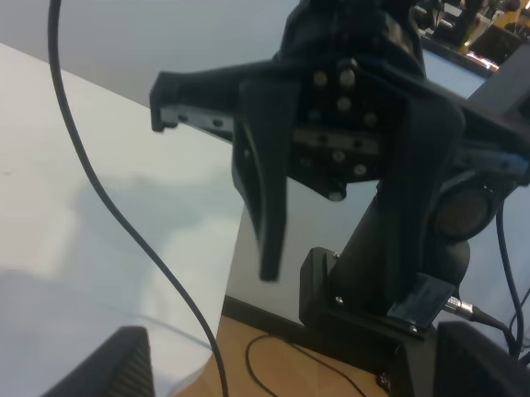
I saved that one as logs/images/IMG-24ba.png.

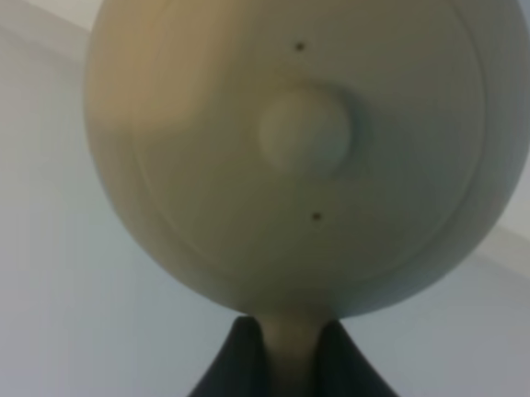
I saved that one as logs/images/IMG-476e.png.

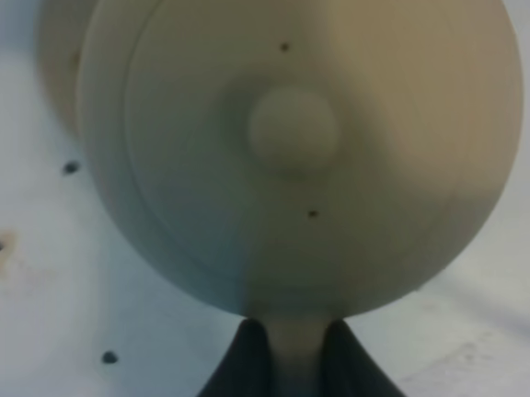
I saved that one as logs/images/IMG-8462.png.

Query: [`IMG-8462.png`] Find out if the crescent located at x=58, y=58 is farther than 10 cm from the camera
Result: Yes
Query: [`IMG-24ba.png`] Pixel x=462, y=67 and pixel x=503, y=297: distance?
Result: roughly 59.4 cm
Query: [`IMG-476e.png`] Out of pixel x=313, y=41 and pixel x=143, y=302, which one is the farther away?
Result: Pixel x=143, y=302 is further away.
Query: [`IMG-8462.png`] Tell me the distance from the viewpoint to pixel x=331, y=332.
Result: Roughly 11.1 cm from the viewpoint.
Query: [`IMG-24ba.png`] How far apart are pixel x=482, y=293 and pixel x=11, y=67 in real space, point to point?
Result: approx 116.3 cm
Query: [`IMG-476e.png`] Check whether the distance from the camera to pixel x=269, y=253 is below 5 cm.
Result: No
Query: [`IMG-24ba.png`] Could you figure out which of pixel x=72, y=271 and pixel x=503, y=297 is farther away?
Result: It's pixel x=503, y=297.
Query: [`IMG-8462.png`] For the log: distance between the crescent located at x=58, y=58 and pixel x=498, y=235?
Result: Somewhere around 21.4 cm.
